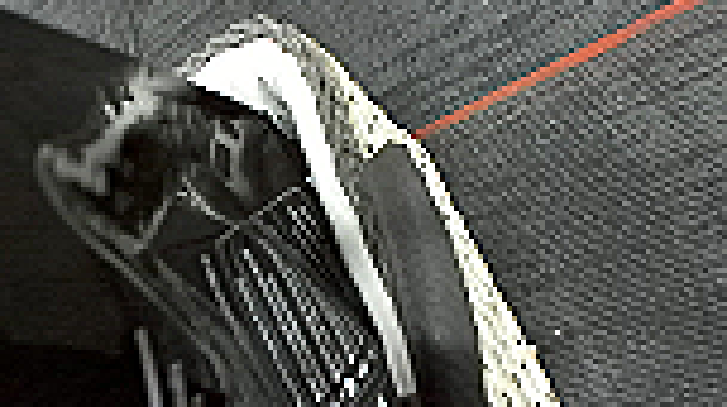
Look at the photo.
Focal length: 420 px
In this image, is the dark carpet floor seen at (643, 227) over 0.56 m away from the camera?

No.

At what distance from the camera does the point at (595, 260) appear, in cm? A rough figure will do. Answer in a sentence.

Looking through the camera, the point at (595, 260) is about 26 cm away.

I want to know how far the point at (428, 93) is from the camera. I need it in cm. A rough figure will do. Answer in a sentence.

Looking through the camera, the point at (428, 93) is about 32 cm away.

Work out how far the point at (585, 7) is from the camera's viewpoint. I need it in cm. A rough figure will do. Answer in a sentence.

The point at (585, 7) sits 29 cm from the camera.

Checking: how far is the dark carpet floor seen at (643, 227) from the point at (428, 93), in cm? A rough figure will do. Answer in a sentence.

The dark carpet floor seen at (643, 227) and the point at (428, 93) are 17 cm apart.

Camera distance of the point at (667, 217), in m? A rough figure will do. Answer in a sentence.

The point at (667, 217) has a depth from the camera of 0.25 m.

